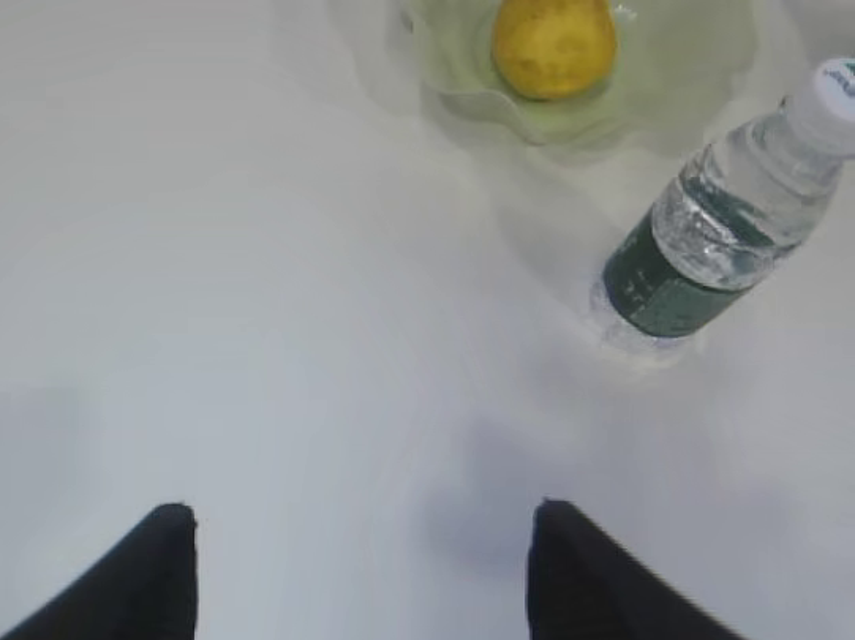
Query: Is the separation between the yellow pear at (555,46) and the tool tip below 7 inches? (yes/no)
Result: No
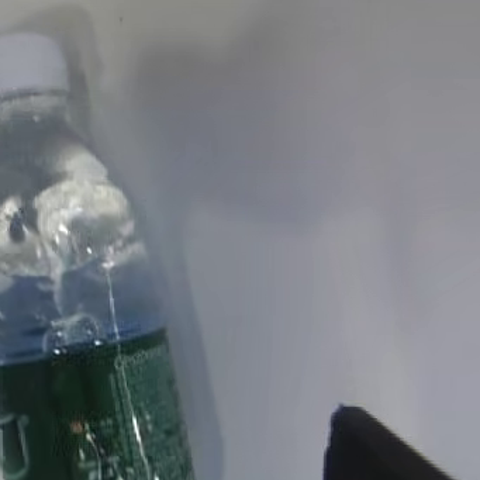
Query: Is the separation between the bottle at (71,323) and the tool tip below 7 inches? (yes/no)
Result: Yes
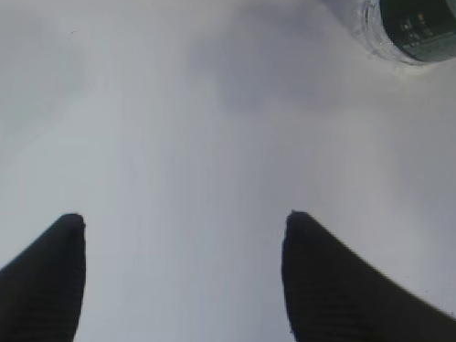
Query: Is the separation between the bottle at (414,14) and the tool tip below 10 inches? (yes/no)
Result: Yes
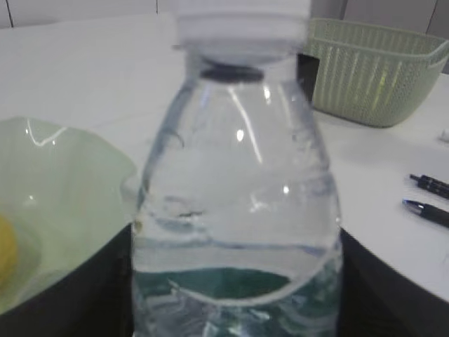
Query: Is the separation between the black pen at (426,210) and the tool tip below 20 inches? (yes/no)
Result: Yes
